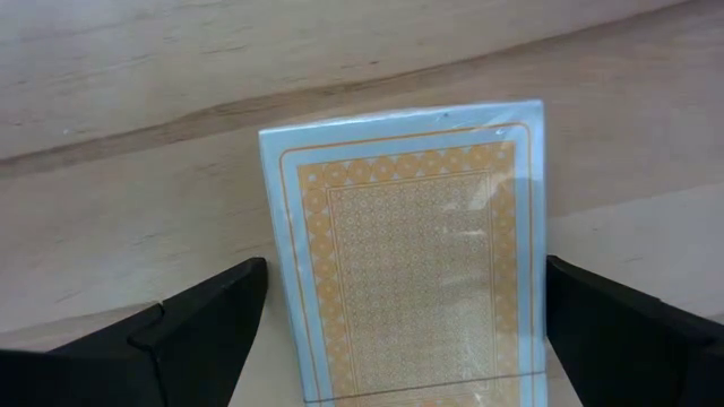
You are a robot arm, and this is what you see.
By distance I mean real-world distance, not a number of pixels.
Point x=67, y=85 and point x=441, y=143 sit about 10 cm from each other.
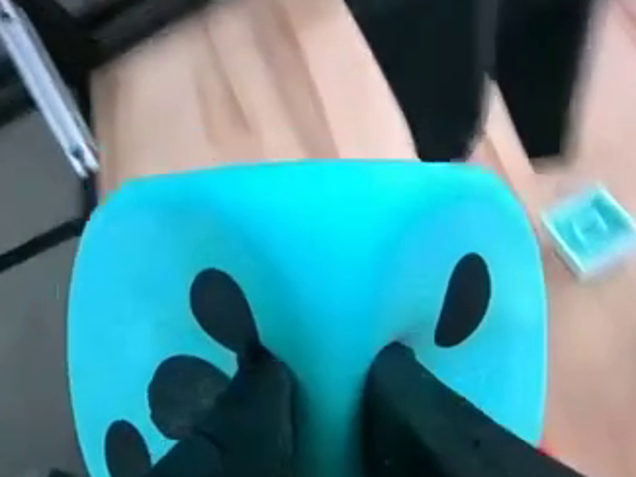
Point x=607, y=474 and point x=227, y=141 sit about 32 cm from each other.
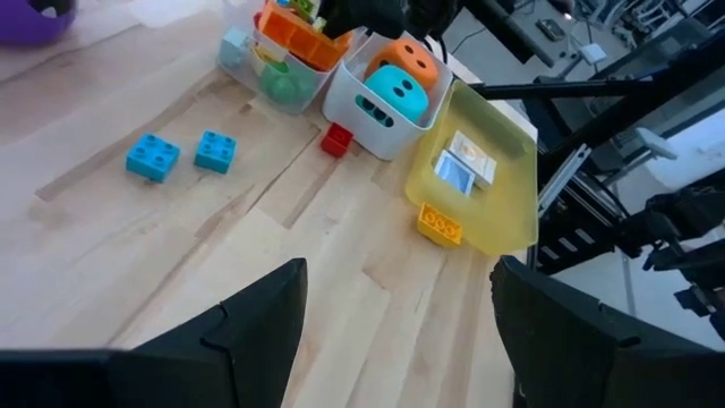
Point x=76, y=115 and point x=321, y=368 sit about 32 cm from each other.
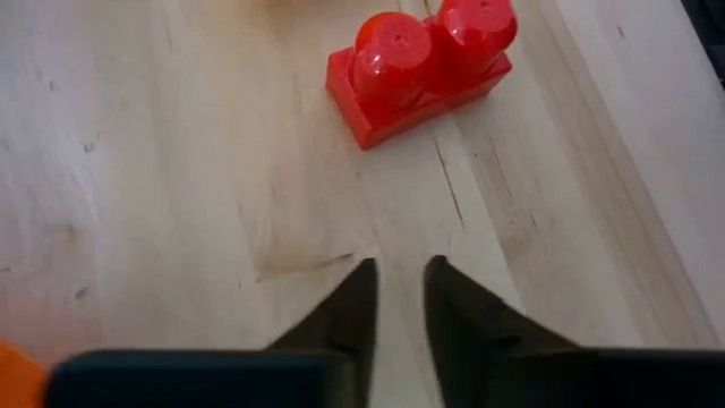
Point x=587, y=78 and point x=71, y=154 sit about 21 cm from each other.
